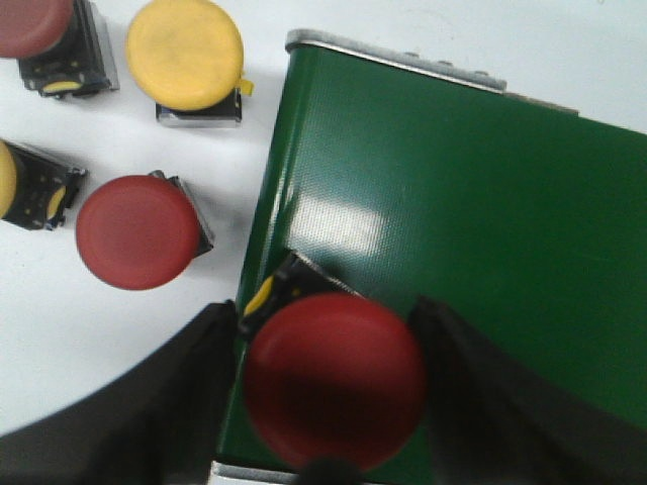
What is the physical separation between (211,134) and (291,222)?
0.087 m

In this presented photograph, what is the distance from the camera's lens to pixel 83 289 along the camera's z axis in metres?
0.231

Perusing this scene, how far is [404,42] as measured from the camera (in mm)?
252

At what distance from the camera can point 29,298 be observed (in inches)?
8.96

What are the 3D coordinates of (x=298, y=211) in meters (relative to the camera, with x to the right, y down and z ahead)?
(-0.009, -0.003, 0.175)

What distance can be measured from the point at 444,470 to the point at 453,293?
0.091 meters

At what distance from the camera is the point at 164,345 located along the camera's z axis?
99 millimetres

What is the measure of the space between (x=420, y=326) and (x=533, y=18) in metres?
0.214

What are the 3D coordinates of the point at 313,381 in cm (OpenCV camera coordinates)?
(-0.2, 3.3, 10.2)

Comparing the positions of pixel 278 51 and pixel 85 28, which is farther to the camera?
pixel 278 51

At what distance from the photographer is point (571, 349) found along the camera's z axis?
192mm

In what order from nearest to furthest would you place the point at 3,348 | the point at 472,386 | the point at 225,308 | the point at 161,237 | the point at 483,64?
the point at 472,386 < the point at 225,308 < the point at 161,237 < the point at 3,348 < the point at 483,64

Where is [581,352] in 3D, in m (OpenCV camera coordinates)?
(0.099, 0.051, 0.193)

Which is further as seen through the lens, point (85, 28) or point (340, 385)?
point (85, 28)

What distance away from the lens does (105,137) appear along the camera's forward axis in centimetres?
23.1

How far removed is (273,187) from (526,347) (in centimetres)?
11.3

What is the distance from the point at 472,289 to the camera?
18.6cm

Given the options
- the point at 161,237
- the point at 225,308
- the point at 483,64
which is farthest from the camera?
the point at 483,64

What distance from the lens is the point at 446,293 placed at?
0.605 feet

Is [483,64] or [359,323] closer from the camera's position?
[359,323]

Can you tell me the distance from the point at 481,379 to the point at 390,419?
2.6 cm

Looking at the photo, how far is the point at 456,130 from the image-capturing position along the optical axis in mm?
183

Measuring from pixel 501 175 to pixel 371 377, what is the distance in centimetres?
11.2
